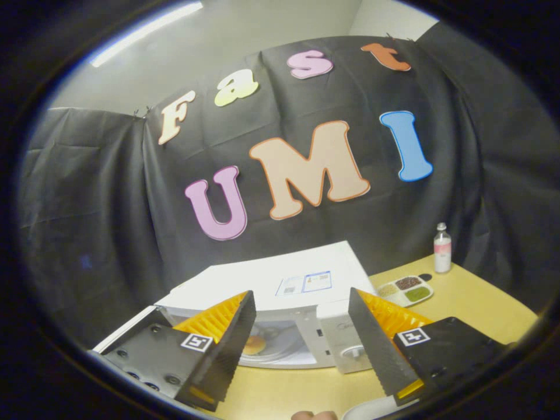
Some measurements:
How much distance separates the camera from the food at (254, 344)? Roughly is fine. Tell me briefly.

It's roughly 33 cm from the lens.

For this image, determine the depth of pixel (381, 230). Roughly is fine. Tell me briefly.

The depth is 59 cm.

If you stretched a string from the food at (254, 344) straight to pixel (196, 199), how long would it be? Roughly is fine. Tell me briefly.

68 cm

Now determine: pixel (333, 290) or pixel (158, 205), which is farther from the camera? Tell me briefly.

Pixel (158, 205), by depth.

